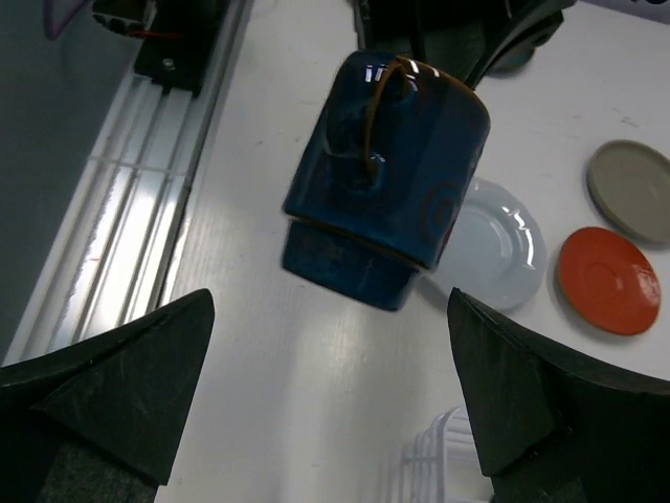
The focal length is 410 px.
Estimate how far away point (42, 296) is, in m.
0.33
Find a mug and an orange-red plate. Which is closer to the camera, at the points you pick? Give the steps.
Mug: pixel (389, 161), depth ≈ 13.0 cm
Orange-red plate: pixel (608, 280), depth ≈ 43.2 cm
Depths: 13.0 < 43.2
Closer to the camera: mug
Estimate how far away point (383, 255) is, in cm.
13.7
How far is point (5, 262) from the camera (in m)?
0.33
